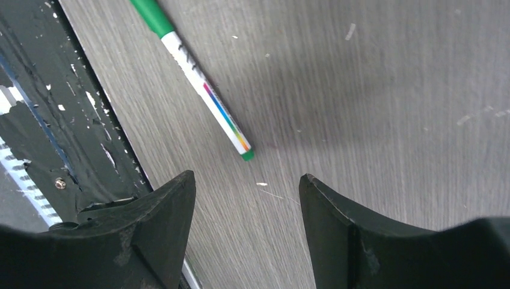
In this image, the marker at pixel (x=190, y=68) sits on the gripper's left.
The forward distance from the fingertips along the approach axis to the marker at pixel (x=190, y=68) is 6.5 centimetres.
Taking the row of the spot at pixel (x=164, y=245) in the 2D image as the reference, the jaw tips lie above it.
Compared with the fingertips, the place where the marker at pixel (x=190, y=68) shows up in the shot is higher.
